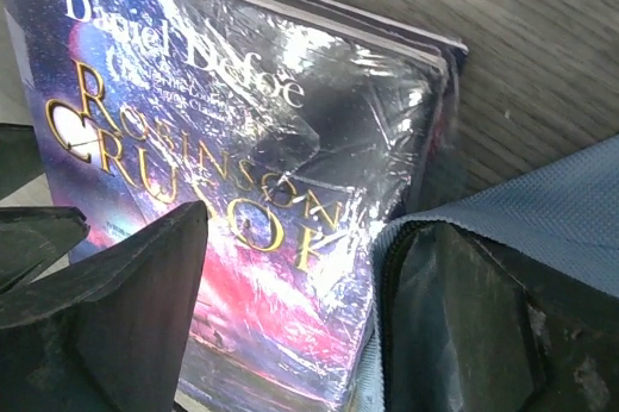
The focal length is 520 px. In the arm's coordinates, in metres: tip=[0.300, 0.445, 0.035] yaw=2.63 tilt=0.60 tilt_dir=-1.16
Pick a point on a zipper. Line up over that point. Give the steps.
Zipper: pixel (411, 229)
Where the gripper would land: (317, 214)
Error right in the picture ≈ 0.028 m
Error up in the picture ≈ 0.003 m
Picture right, in the arm's axes = (cos(yaw), sin(yaw)) = (cos(2.63), sin(2.63)) = (-0.872, 0.490)
Picture up, in the arm's axes = (-sin(yaw), cos(yaw)) = (-0.490, -0.872)
Move = error right × picture right + error up × picture up = 0.028 × (-0.872, 0.490) + 0.003 × (-0.490, -0.872) = (-0.026, 0.011) m
New position = tip + move = (0.300, 0.445) + (-0.026, 0.011) = (0.274, 0.456) m
Distance to move = √((-0.026)² + 0.011²) = 0.028 m
Lined up before moving (within 0.02 m)? 0.028 ≥ 0.02, so no
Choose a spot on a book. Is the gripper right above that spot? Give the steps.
Book: pixel (231, 94)
Where the gripper would land: (317, 214)
Error right in the picture ≈ -0.024 m
Error up in the picture ≈ 0.033 m
Picture right, in the arm's axes = (cos(yaw), sin(yaw)) = (cos(2.63), sin(2.63)) = (-0.872, 0.490)
Picture up, in the arm's axes = (-sin(yaw), cos(yaw)) = (-0.490, -0.872)
Move = error right × picture right + error up × picture up = -0.024 × (-0.872, 0.490) + 0.033 × (-0.490, -0.872) = (0.005, -0.041) m
New position = tip + move = (0.300, 0.445) + (0.005, -0.041) = (0.305, 0.404) m
Distance to move = √(0.005² + (-0.041)²) = 0.041 m
Lined up (within 0.02 m)? 0.041 ≥ 0.02, so no
